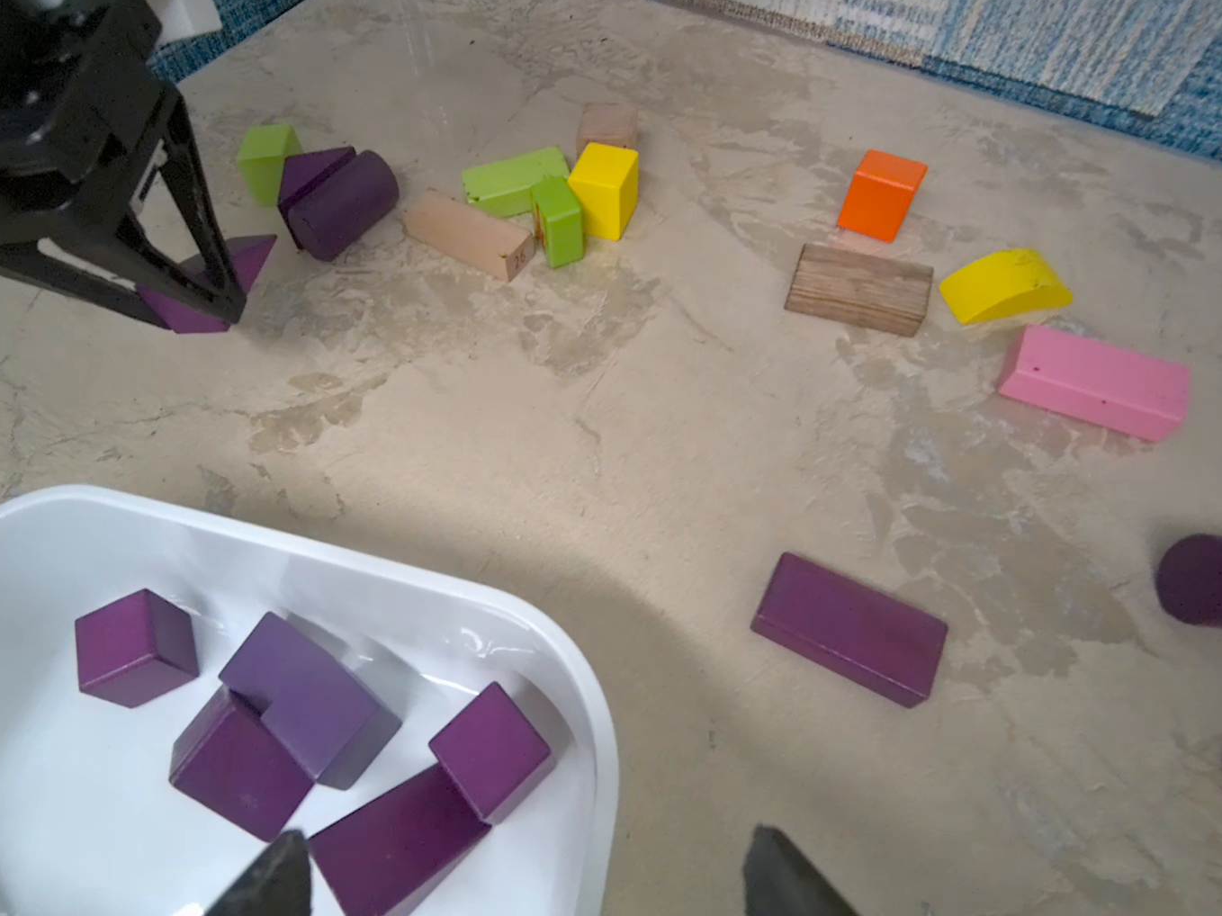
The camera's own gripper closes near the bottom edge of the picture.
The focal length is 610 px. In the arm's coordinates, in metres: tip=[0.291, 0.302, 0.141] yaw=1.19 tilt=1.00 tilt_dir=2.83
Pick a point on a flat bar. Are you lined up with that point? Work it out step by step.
Flat bar: pixel (849, 627)
Going straight down, the gripper lands at: (569, 898)
Error right in the picture ≈ 0.103 m
Error up in the picture ≈ 0.079 m
Picture right, in the arm's axes = (cos(yaw), sin(yaw)) = (cos(1.19), sin(1.19)) = (0.372, 0.928)
Picture up, in the arm's axes = (-sin(yaw), cos(yaw)) = (-0.928, 0.372)
Move = error right × picture right + error up × picture up = 0.103 × (0.372, 0.928) + 0.079 × (-0.928, 0.372) = (-0.035, 0.125) m
Goal = tip + move = (0.291, 0.302) + (-0.035, 0.125) = (0.256, 0.427) m
Distance to move = √((-0.035)² + 0.125²) = 0.130 m
Lined up (within 0.02 m)? 0.130 ≥ 0.02, so no
